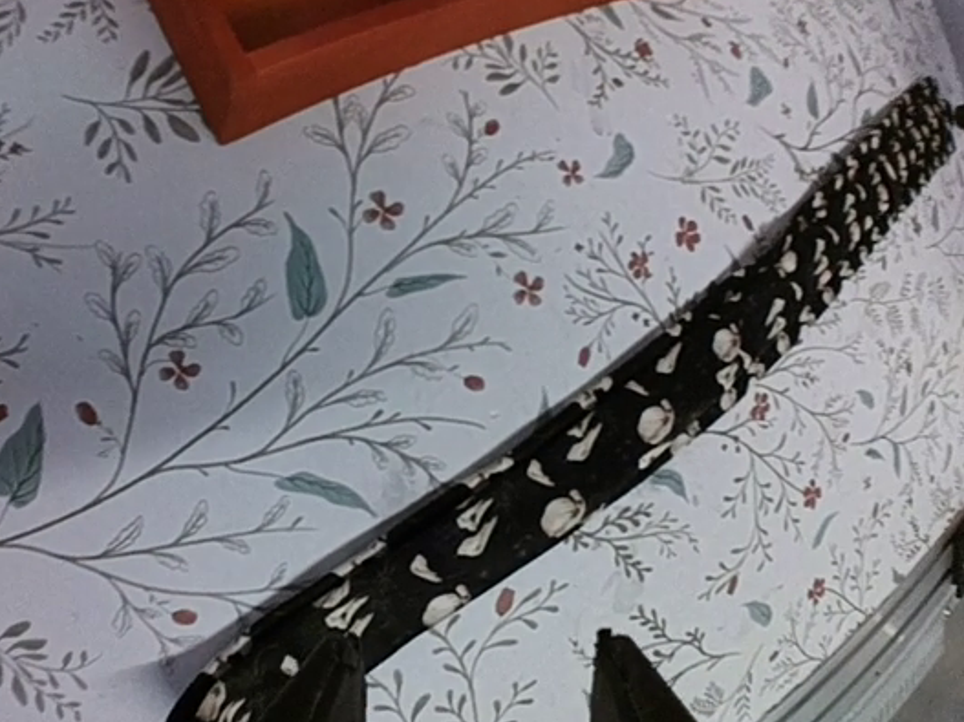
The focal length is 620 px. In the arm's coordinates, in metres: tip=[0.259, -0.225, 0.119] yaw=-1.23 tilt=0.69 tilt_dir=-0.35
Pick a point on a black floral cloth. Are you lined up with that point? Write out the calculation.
Black floral cloth: pixel (487, 525)
Spot straight below the gripper: (314, 527)
Error right in the image ~ 0.058 m
Error up in the image ~ -0.001 m
Image right, in the arm's axes = (cos(yaw), sin(yaw)) = (cos(-1.23), sin(-1.23)) = (0.334, -0.942)
Image up, in the arm's axes = (-sin(yaw), cos(yaw)) = (0.942, 0.334)
Move = error right * image right + error up * image up = 0.058 * (0.334, -0.942) + (-0.001) * (0.942, 0.334) = (0.018, -0.055) m
Target = tip + move = (0.259, -0.225) + (0.018, -0.055) = (0.277, -0.280) m
Length of the move = sqrt(0.018**2 + (-0.055)**2) = 0.058 m
Lined up (within 0.02 m)? 0.058 >= 0.02, so no
